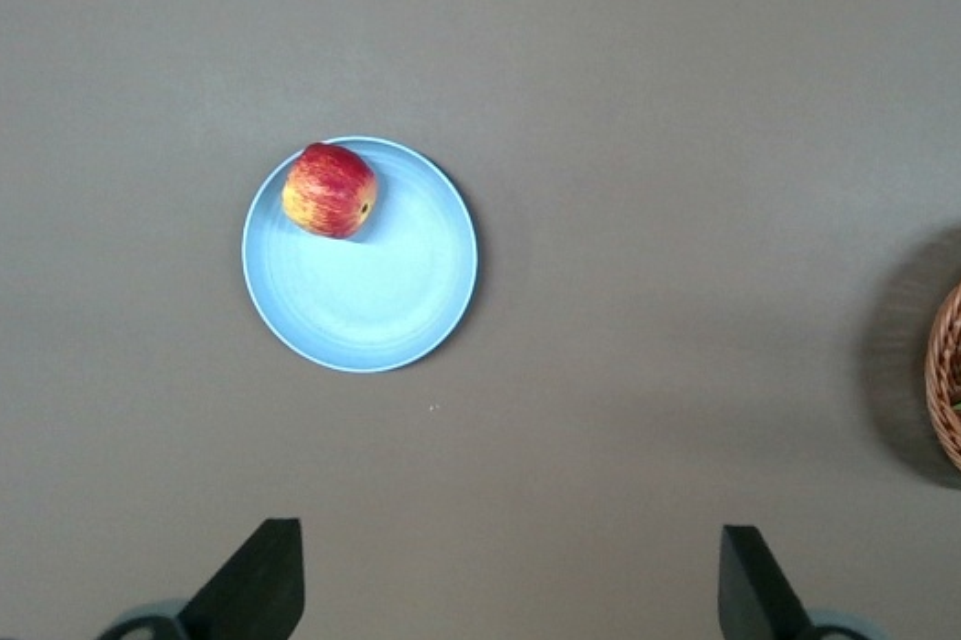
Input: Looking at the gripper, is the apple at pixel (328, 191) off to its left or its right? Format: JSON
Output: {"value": "left"}
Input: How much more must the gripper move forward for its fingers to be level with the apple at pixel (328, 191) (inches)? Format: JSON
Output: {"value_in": 15.5}
